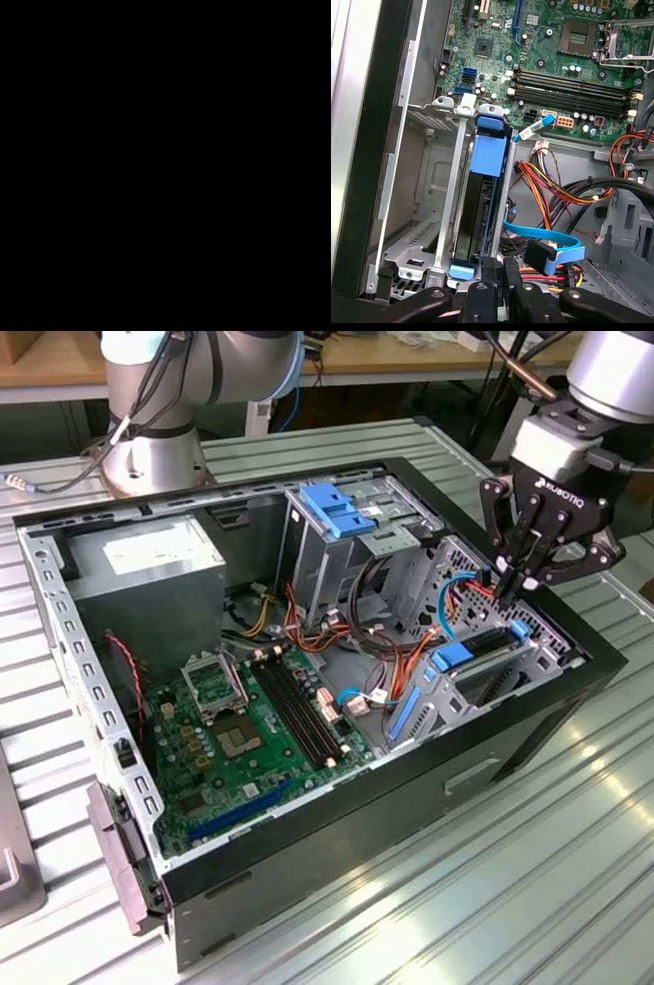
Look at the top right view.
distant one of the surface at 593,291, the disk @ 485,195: the surface at 593,291
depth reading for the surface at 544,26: 32.8 centimeters
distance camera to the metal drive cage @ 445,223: 18.8 centimeters
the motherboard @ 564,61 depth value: 32.8 centimeters
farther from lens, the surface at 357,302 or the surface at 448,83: the surface at 448,83
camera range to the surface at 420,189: 33.9 centimeters
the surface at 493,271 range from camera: 13.6 centimeters
